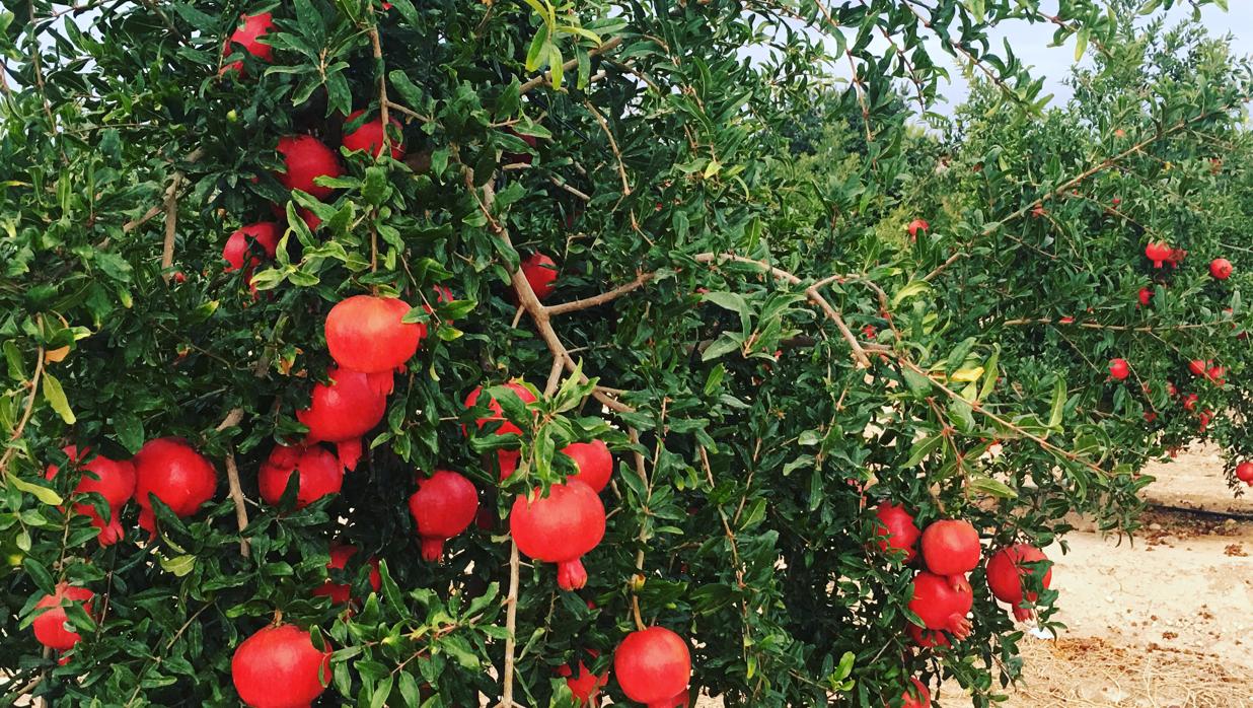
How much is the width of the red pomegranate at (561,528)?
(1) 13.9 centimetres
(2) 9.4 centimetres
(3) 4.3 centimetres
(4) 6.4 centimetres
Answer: (2)
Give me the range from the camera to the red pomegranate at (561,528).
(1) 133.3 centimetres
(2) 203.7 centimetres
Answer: (1)
